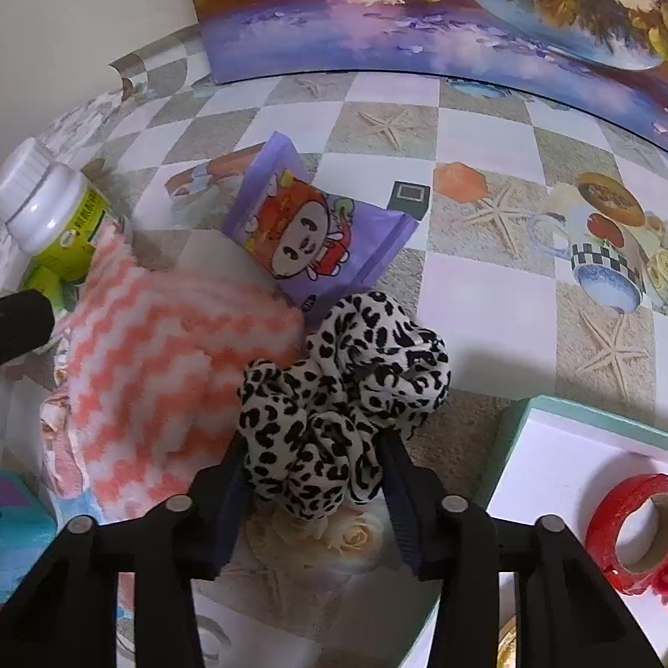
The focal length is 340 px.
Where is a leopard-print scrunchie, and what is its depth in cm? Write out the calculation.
Pixel: (376, 372)
Opposite edges: (263, 497), (400, 307)
Span in pixels = sqrt((400 - 263)^2 + (497 - 307)^2) = 234 px
True span: about 8.1 cm
Distance = focal length * true span / span in pixels = 340 * 8.1 / 234 = 11.8 cm
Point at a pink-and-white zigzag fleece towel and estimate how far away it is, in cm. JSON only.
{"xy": [146, 407], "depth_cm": 11.1}
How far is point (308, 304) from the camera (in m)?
0.136
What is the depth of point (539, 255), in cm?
13.4
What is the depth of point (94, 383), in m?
0.120
